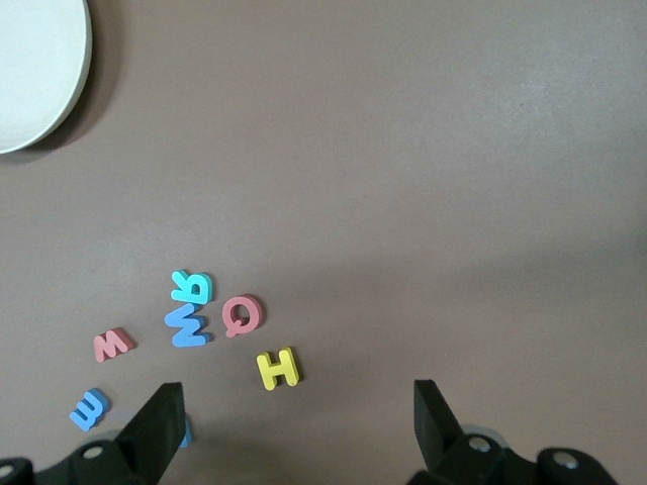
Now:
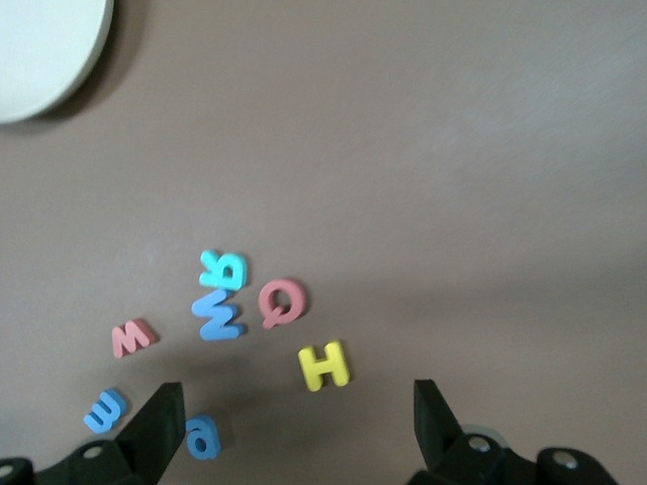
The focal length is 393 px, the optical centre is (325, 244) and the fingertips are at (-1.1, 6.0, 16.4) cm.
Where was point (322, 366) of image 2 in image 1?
[276, 369]
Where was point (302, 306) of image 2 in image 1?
[259, 318]
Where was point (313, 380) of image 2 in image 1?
[269, 381]
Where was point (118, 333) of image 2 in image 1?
[100, 341]
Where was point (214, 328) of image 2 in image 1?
[184, 337]
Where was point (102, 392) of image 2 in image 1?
[86, 392]
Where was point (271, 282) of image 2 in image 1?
[232, 298]
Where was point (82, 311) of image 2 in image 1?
[66, 321]
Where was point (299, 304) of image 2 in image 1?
[257, 317]
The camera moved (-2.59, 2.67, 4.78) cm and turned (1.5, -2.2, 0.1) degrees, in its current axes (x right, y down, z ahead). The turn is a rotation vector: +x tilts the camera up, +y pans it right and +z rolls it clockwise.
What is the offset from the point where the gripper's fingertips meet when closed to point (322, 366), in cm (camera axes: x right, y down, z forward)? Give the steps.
In image 1: (276, 369)
Lens distortion: small
Corrected for the turn = (276, 369) rotated by (-1.5, 2.2, -0.1) degrees = (291, 380)
Disparity in x = 291 - 322 = -31 px
Pixels from centre = 291 - 325 = -34 px
Depth = (focal length × move right - pixels from centre × move ahead) / disparity = (393 × (-2.59) - (-34) × 4.78) / (-31) = (-1017.87 - (-162.52)) / (-31) = -855.35 / (-31) = 27.6 cm
Right of the camera = (x - centre x) × depth / focal length = (322 - 325) × 27.6 / 393 = -0.2 cm
Down from the camera = (y - centre y) × depth / focal length = (366 - 244) × 27.6 / 393 = 8.6 cm
Offset = (right, down, depth) - fingertips = (-0.2, 8.6, 27.6) - (-1.1, 6.0, 16.4) = (0.9, 2.6, 11.2) cm
Between the fingers? no
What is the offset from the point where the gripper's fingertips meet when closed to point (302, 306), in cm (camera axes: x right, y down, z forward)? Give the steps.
In image 1: (259, 318)
Lens distortion: small
Corrected for the turn = (259, 318) rotated by (-1.5, 2.2, -0.1) degrees = (274, 328)
Disparity in x = 274 - 302 = -28 px
Pixels from centre = 274 - 325 = -51 px
Depth = (focal length × move right - pixels from centre × move ahead) / disparity = (393 × (-2.59) - (-51) × 4.78) / (-28) = (-1017.87 - (-243.78)) / (-28) = -774.09 / (-28) = 27.6 cm
Right of the camera = (x - centre x) × depth / focal length = (302 - 325) × 27.6 / 393 = -1.6 cm
Down from the camera = (y - centre y) × depth / focal length = (306 - 244) × 27.6 / 393 = 4.4 cm
Offset = (right, down, depth) - fingertips = (-1.6, 4.4, 27.6) - (-1.1, 6.0, 16.4) = (-0.5, -1.6, 11.2) cm
Between the fingers? no
